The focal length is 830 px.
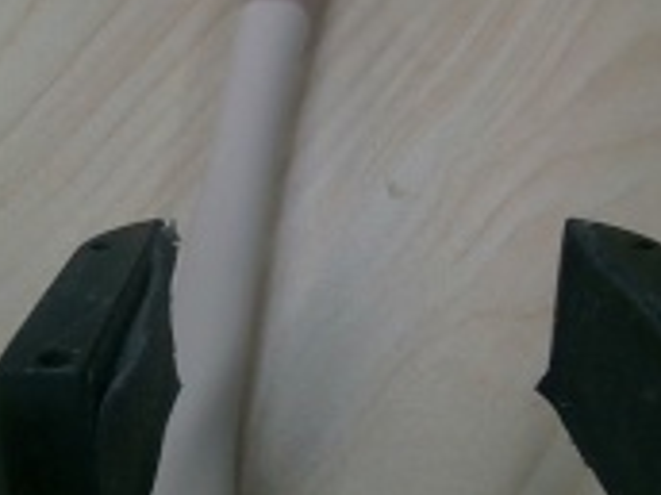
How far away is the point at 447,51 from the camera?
0.175 m

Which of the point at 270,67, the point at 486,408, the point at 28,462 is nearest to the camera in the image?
the point at 28,462

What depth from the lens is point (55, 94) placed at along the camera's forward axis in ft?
0.553

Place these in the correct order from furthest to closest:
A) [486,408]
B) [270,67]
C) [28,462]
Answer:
[270,67] → [486,408] → [28,462]

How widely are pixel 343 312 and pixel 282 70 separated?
5.3 centimetres

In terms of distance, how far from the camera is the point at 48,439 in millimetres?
70

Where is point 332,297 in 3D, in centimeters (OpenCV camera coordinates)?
(0.0, 0.9, 15.5)

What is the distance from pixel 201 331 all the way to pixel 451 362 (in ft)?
0.150

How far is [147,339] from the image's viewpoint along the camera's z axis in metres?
0.084

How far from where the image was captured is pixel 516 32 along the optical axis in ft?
0.579

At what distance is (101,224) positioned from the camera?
159 millimetres

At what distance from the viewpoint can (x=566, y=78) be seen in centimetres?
17.3

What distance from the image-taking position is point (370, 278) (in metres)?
0.157

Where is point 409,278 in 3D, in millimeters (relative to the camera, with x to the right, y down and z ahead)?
(14, 6, 157)

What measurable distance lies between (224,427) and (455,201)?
6.1 centimetres

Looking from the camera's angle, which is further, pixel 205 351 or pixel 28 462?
pixel 205 351

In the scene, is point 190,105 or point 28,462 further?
point 190,105

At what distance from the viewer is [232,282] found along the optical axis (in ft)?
0.511

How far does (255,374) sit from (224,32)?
0.073 m

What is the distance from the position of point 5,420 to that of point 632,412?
5.9 centimetres

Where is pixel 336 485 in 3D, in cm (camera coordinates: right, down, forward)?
(0.1, 4.1, 14.4)

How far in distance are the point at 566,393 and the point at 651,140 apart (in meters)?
0.086
